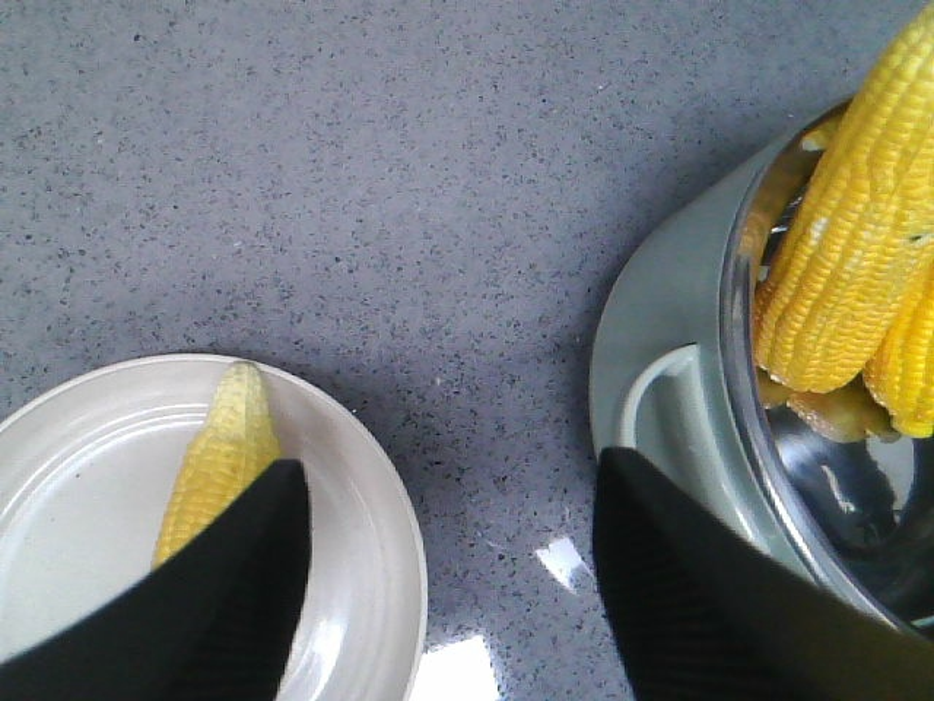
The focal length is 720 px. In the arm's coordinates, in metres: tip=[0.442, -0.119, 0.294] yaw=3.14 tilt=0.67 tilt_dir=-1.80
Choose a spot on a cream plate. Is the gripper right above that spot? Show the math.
Cream plate: at (92, 453)
Going straight down, the gripper lands at: (354, 517)
Error right in the image ≈ -0.112 m
Error up in the image ≈ 0.026 m
Image right, in the arm's axes = (cos(yaw), sin(yaw)) = (cos(3.14), sin(3.14)) = (-1.000, 0.002)
Image up, in the arm's axes = (-sin(yaw), cos(yaw)) = (-0.002, -1.000)
Move = error right × image right + error up × image up = -0.112 × (-1.000, 0.002) + 0.026 × (-0.002, -1.000) = (0.112, -0.026) m
Goal = tip + move = (0.442, -0.119) + (0.112, -0.026) = (0.554, -0.145) m
Distance to move = √(0.112² + (-0.026)²) = 0.115 m
Lined up (within 0.02 m)? 0.115 ≥ 0.02, so no
